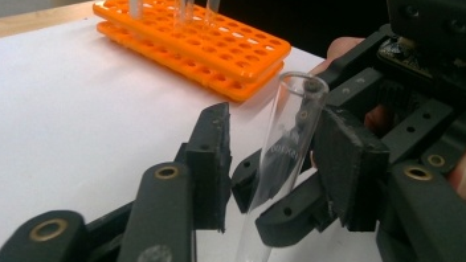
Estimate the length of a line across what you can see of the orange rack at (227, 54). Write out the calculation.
Physical size ≈ 24.9 cm
Edges: (96, 2), (273, 76)
Size in pixels = sqrt((273 - 96)^2 + (76 - 2)^2) = 192 px
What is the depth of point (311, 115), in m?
0.09
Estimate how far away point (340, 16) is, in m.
0.89
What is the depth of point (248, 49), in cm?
34.6
